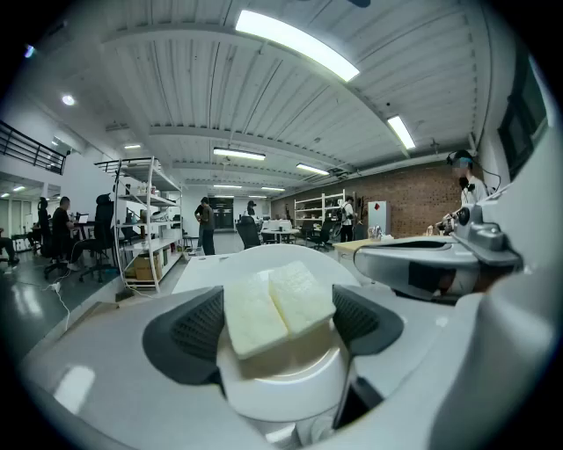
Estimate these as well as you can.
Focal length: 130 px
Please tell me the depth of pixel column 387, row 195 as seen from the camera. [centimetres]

245 cm.

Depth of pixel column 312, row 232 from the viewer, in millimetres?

3282 mm.

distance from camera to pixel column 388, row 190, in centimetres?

243 cm.

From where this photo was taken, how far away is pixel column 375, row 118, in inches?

45 in.

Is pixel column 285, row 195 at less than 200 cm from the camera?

No.

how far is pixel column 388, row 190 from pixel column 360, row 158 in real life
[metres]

0.95 m.

